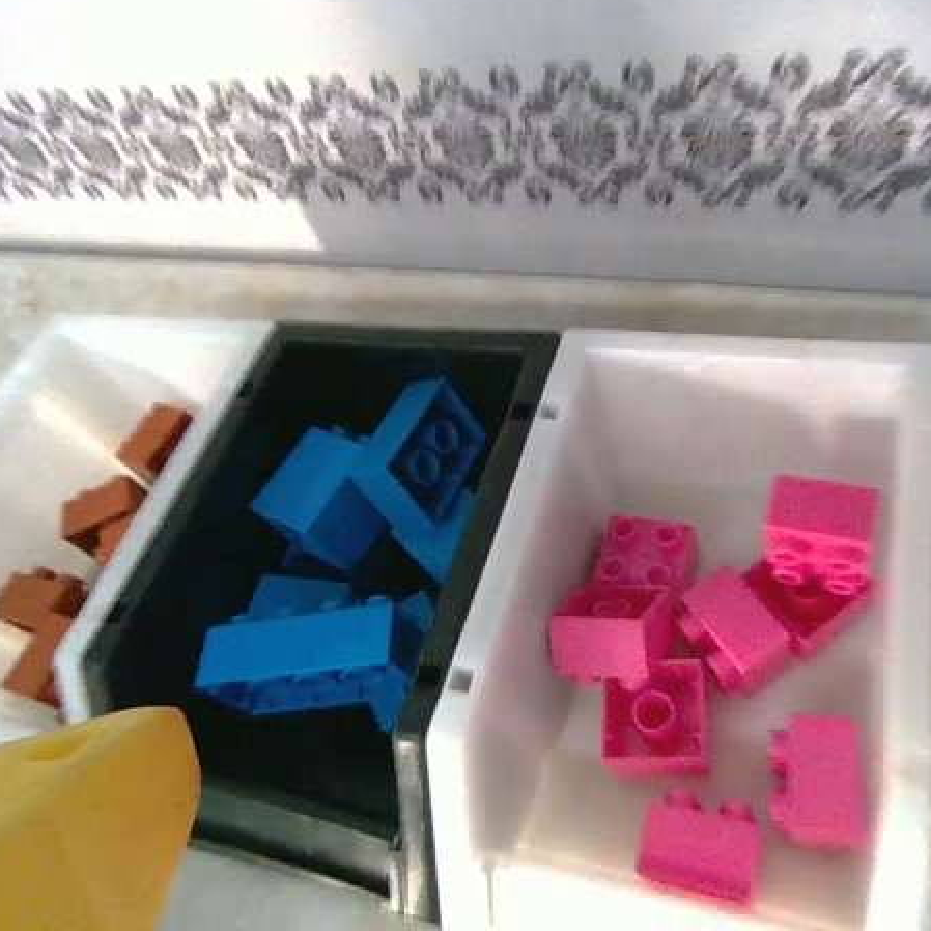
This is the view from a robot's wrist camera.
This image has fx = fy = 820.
Operator: After a quarter turn clockwise of the image, which of the magenta pink lego located at <647, 552> or the pink brick located at <817, 807> lies closer to the right edge?
Robot: the magenta pink lego
Operator: To drag a cursor across this photo from the magenta pink lego located at <647, 552> to the pink brick located at <817, 807>, which way would you move the mouse, left or right?
Robot: right
